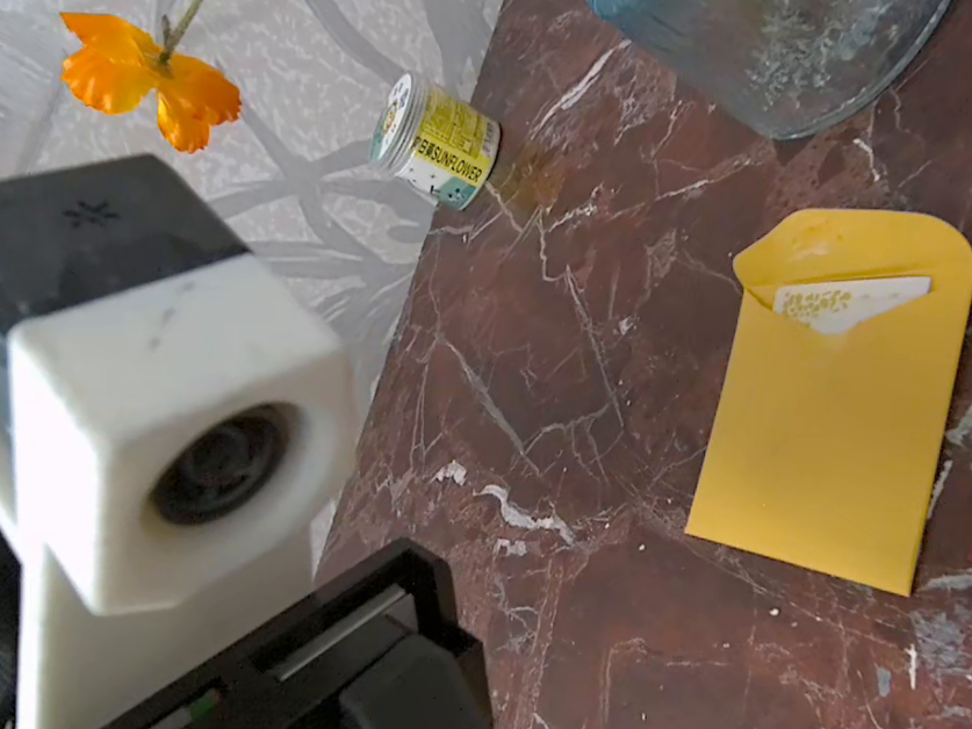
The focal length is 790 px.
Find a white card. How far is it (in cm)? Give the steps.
Position in the image: (830, 308)
Endpoints: (775, 312), (912, 301)
Size in pixels = sqrt((912 - 775)^2 + (312 - 301)^2) = 137 px
Real size ≈ 5.9 cm
Depth = focal length * real size / size in pixels = 790 * 5.9 / 137 = 34.0 cm
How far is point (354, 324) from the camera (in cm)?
79.6
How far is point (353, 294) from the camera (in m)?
0.795
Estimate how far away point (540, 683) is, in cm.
41.1
